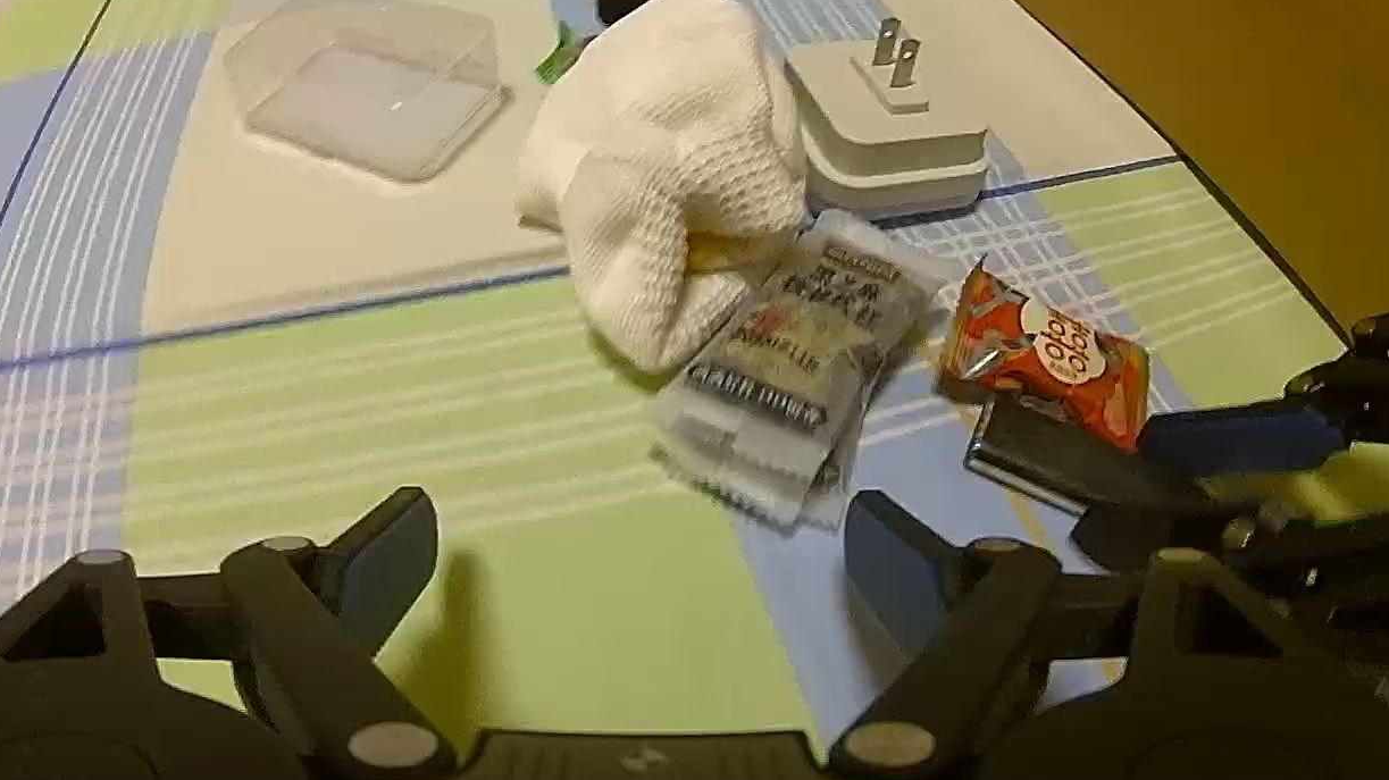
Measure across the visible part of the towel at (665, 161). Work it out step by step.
Physical size: about 7.9 cm
Edges: (570, 70), (770, 263)
Size in the image = sqrt((770 - 570)^2 + (263 - 70)^2) = 278 px
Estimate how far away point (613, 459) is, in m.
0.201
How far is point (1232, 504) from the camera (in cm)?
14.6
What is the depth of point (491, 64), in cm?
30.4
